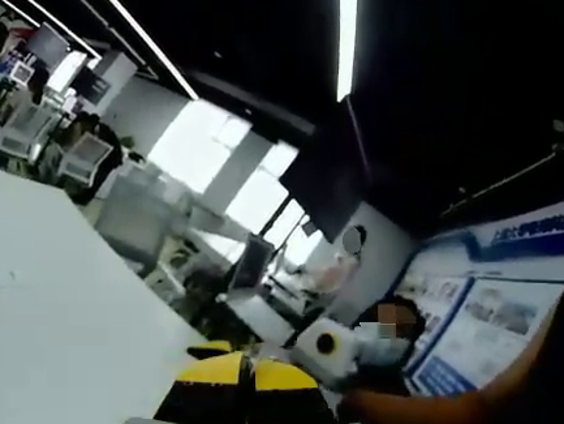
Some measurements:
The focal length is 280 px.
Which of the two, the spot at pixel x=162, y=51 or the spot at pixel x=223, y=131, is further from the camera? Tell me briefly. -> The spot at pixel x=223, y=131, it's more distant.
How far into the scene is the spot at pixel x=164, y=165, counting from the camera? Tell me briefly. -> I'd say 4.9 meters.
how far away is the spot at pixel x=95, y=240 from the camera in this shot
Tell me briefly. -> Estimated at 0.8 meters.
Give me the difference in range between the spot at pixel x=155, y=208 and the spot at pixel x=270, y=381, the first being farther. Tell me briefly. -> The spot at pixel x=155, y=208 sits 1.4 meters further back.
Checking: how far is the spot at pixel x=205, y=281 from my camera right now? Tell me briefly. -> Somewhere near 2.1 meters.
